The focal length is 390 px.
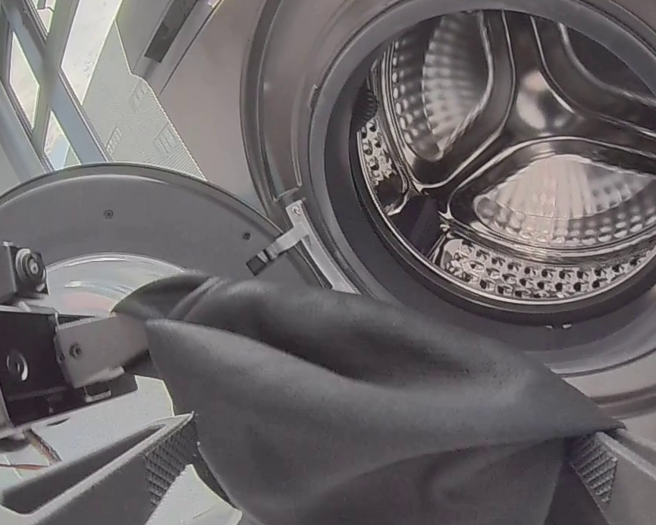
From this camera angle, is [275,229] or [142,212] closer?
[142,212]

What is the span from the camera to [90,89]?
82.38 inches

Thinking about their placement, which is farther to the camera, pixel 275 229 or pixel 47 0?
pixel 47 0

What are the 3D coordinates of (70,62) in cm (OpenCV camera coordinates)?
(-165.9, -121.1, 207.6)

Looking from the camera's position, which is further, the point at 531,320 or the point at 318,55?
the point at 531,320

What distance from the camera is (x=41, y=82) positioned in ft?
7.579

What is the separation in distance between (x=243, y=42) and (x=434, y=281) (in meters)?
0.303

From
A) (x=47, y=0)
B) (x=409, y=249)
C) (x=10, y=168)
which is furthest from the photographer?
(x=10, y=168)

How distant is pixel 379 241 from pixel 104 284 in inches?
10.55

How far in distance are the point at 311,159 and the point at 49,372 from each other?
0.833 feet

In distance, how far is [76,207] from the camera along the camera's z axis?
32.3 cm

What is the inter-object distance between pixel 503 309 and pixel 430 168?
0.302m

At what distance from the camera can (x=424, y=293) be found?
1.341 feet

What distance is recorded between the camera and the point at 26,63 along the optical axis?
94.31 inches

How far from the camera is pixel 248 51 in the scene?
297 millimetres

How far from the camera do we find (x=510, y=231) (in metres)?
0.581

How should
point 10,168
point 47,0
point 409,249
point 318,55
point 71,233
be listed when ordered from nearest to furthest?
1. point 318,55
2. point 71,233
3. point 409,249
4. point 47,0
5. point 10,168

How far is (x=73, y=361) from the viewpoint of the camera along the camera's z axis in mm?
147

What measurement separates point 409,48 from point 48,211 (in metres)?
0.491

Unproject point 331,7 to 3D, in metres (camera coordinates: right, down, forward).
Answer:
(-0.001, -0.178, 0.244)

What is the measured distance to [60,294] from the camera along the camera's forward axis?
12.24 inches

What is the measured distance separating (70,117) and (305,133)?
2.820 m

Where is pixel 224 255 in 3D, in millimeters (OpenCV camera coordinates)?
(-96, -6, 365)
